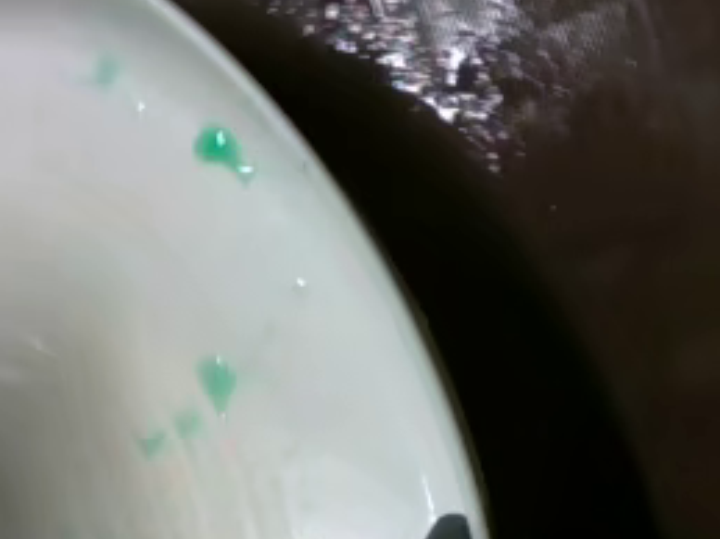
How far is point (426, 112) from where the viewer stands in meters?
0.11

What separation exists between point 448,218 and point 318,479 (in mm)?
36

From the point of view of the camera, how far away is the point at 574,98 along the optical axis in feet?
0.32

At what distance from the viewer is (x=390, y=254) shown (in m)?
0.11

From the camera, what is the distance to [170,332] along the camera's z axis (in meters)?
0.12

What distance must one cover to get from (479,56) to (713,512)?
5.7 cm

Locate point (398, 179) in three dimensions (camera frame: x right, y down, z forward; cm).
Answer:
(0.5, -1.1, 10.8)

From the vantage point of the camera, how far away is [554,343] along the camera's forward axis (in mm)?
100

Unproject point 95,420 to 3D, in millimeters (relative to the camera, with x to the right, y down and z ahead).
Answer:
(-35, 21, 132)

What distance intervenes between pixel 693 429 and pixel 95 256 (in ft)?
0.27

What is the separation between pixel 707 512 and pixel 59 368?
0.293ft

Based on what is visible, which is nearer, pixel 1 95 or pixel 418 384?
pixel 418 384

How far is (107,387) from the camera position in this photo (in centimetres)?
13.0

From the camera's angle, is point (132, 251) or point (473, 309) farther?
point (132, 251)

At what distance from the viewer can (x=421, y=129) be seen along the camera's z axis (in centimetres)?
10.6

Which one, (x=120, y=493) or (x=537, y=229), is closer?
(x=537, y=229)

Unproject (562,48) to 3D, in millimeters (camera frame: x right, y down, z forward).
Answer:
(23, -25, 97)

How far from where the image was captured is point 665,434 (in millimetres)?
95

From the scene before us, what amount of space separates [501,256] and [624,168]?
0.02 meters

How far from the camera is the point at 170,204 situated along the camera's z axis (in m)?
0.12

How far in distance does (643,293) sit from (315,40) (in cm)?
5.1
